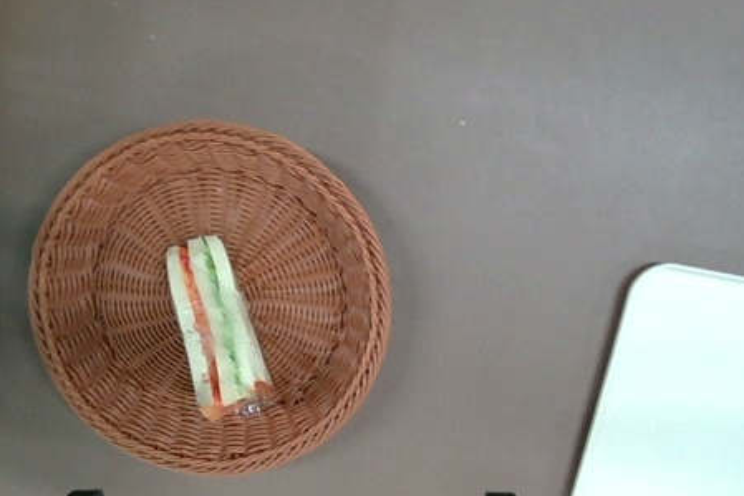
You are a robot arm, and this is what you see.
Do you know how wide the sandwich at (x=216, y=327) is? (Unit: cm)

5.1 cm

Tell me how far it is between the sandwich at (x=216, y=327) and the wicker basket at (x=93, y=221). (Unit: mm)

147 mm

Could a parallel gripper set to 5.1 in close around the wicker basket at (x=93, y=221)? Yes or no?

no

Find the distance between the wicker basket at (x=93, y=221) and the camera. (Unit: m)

0.533 m

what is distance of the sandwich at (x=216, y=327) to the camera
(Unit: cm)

48.9 cm

